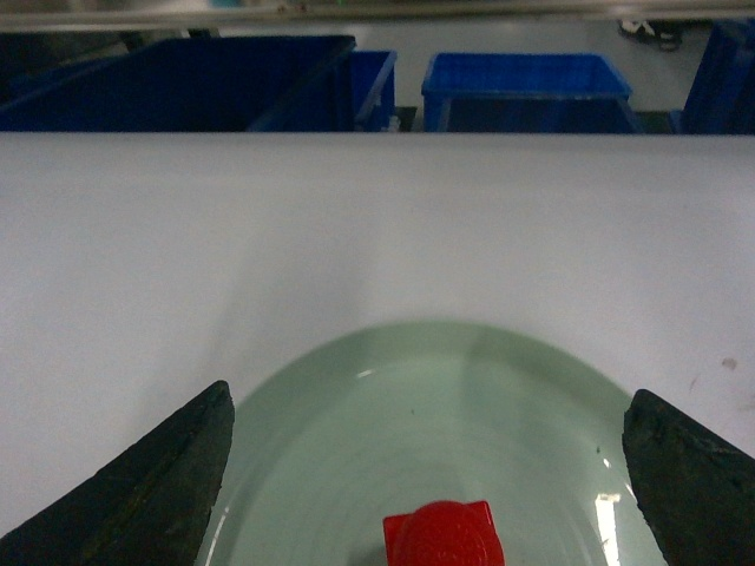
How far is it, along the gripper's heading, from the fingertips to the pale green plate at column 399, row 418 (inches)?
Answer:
2.7 in
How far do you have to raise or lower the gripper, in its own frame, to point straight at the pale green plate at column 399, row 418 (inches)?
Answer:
down by 2.9 in
